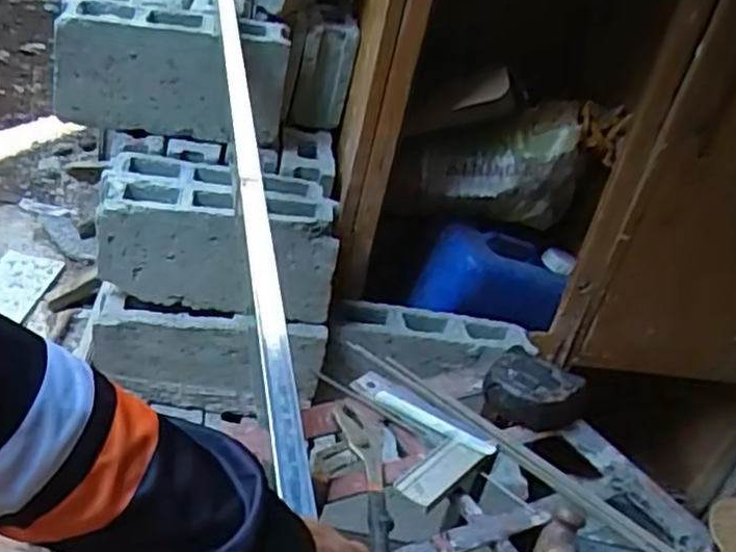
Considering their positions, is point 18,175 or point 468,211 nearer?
point 468,211

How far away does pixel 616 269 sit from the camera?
4.939 ft

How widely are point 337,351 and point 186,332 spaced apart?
26.1 centimetres

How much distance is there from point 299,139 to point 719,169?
2.363 feet

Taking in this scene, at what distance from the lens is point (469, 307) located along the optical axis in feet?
4.829

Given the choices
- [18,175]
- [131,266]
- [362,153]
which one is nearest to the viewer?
[131,266]

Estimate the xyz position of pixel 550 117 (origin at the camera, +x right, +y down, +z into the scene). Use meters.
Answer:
(0.311, -0.276, 1.452)

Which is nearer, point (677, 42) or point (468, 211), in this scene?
point (677, 42)

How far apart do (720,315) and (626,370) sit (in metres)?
0.192

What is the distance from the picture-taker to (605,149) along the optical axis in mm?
1499

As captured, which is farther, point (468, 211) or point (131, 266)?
point (468, 211)

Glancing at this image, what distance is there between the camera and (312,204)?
126.0 centimetres

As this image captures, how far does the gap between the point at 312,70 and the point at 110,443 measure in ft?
3.738

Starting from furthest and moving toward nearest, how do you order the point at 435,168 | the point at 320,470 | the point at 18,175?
1. the point at 18,175
2. the point at 435,168
3. the point at 320,470

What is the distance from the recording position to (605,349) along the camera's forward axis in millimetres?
1585

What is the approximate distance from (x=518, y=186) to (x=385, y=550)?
96.6 cm

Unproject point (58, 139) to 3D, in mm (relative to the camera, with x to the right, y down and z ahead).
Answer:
(-1101, -492, 2576)

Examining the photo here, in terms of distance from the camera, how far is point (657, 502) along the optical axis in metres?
0.743

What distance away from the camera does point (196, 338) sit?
1.250 meters

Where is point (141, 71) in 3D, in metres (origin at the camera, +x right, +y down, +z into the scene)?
(-0.374, -0.339, 1.225)

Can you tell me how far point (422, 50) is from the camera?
4.348ft

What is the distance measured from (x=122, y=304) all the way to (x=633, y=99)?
0.977 metres

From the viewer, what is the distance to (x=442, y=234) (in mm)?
1547
